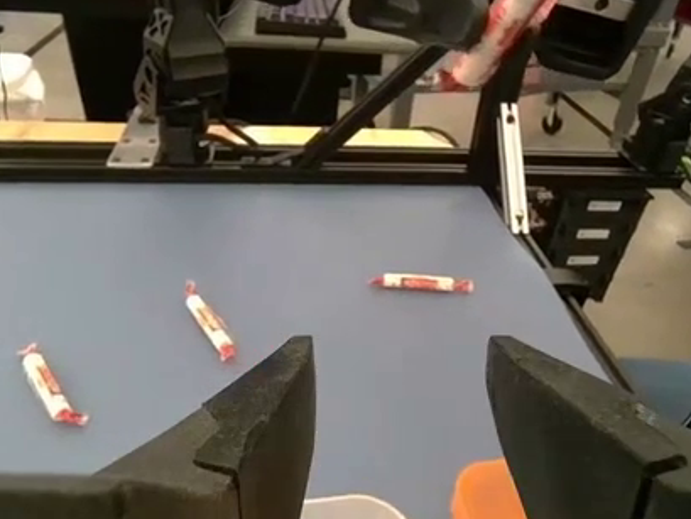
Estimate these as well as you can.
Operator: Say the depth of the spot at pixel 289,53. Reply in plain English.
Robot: The spot at pixel 289,53 appears at a camera distance of 965 millimeters.
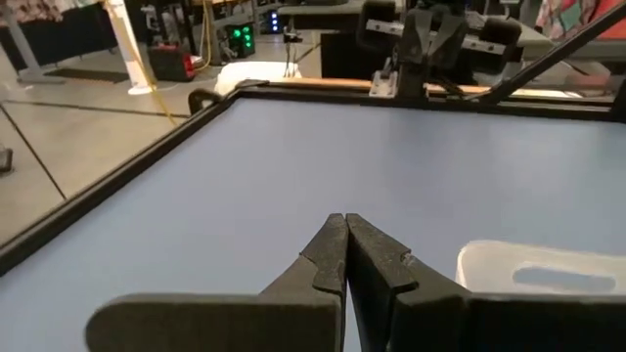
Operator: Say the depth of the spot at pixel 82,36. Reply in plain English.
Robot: The spot at pixel 82,36 appears at a camera distance of 4484 millimeters.
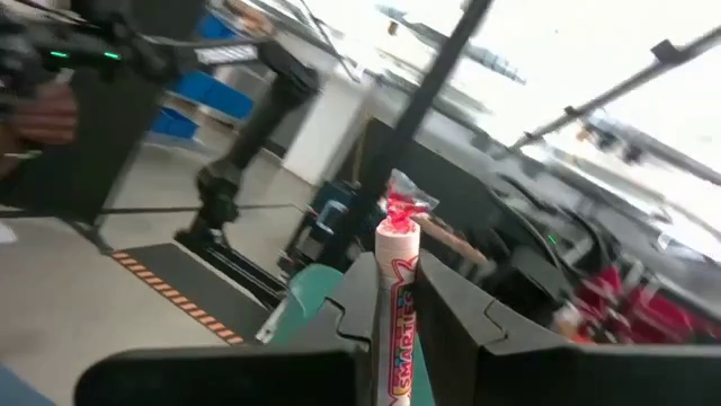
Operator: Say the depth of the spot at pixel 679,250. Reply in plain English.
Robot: The spot at pixel 679,250 appears at a camera distance of 4134 millimeters.
